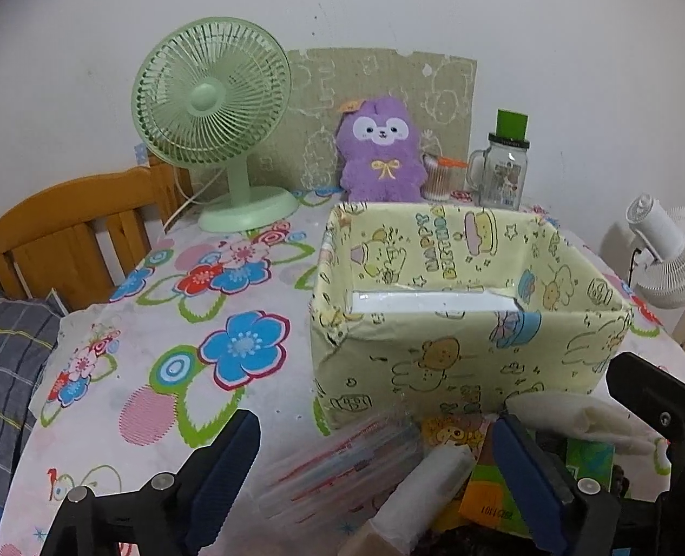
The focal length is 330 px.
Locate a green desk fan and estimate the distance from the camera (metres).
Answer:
[211,104], 0.346 metres

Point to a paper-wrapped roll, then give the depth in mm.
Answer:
(408,514), 123 mm

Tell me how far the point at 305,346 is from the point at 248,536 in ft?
0.528

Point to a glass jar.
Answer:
[503,171]

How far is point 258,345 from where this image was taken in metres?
0.278

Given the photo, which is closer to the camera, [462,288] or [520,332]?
[520,332]

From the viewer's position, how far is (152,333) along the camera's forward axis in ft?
0.972

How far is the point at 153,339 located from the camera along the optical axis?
11.36 inches

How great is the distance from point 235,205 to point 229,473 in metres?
0.498

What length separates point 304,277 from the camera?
1.199 ft

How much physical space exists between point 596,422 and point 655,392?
6.5cm

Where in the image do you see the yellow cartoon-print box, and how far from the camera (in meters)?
(457, 325), 0.146 meters

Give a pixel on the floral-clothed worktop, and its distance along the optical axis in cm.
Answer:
(165,325), 30.5 cm

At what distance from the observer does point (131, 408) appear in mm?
217

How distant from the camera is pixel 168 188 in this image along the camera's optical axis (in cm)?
58.0

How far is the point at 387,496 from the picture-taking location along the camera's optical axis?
16.1 centimetres

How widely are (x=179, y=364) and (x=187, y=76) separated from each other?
33.5 cm

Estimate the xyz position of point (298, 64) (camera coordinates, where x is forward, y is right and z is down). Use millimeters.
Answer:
(514, -87, -393)

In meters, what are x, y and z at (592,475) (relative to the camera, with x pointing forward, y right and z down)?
(0.100, 0.115, 0.087)

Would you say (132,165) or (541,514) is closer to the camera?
(541,514)

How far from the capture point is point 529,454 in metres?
0.074

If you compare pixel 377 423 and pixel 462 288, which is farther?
pixel 462 288

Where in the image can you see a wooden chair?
(67, 236)
